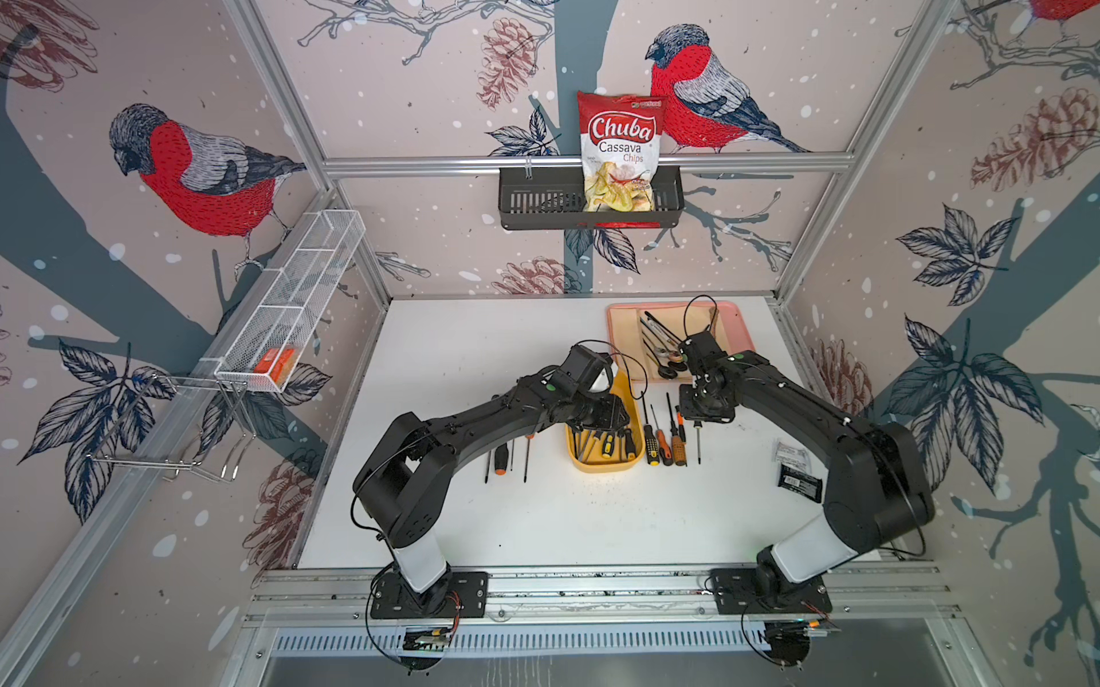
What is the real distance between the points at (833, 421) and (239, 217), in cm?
99.2
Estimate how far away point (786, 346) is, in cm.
112.1
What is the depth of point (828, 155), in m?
0.94
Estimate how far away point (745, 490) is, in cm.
85.3
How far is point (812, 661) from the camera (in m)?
0.69
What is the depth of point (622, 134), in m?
0.83
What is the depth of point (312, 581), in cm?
77.6
